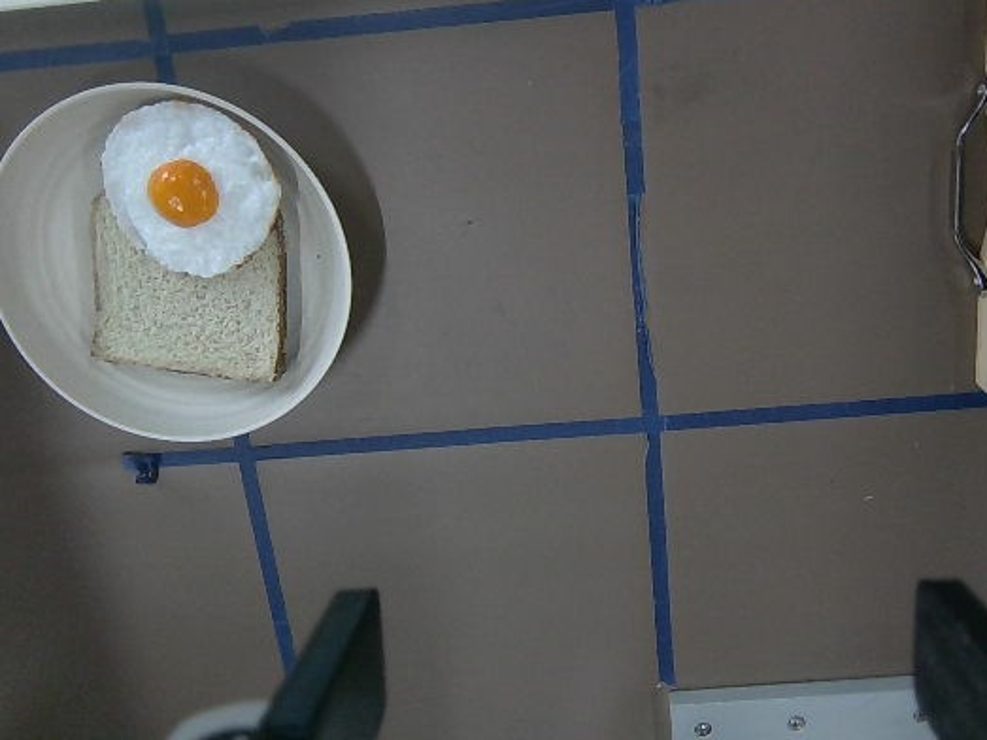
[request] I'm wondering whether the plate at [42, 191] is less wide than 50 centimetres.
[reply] yes
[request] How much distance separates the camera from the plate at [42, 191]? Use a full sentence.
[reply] The range from the camera to the plate at [42, 191] is 47.6 centimetres.
